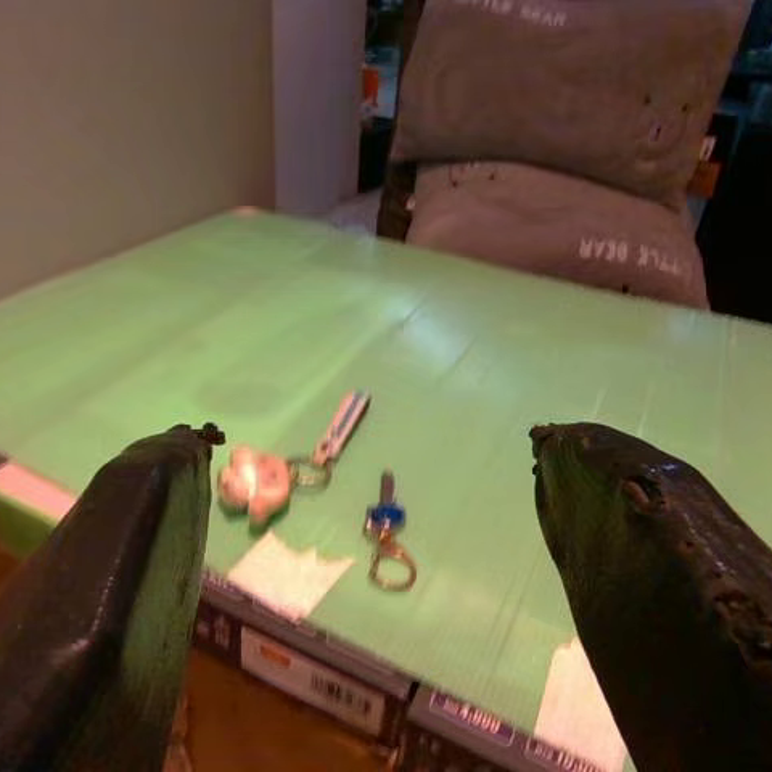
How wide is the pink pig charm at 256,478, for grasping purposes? 1.5 in
